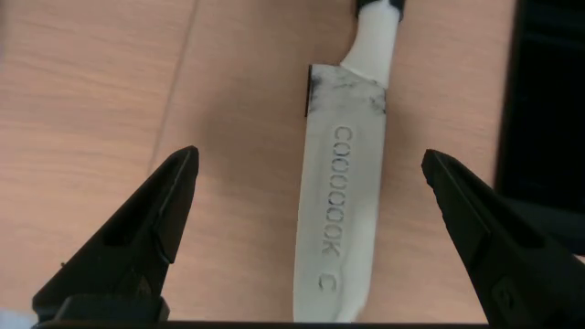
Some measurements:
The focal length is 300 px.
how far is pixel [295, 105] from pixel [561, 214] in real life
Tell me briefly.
The distance is about 16.3 cm.

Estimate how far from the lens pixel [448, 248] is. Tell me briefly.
Depth: 17.0 cm.

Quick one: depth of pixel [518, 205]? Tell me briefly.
16.7 cm or so.

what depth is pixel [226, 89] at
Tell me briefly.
17.1 cm, roughly.

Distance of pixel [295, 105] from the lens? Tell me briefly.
Somewhere near 17.2 cm.

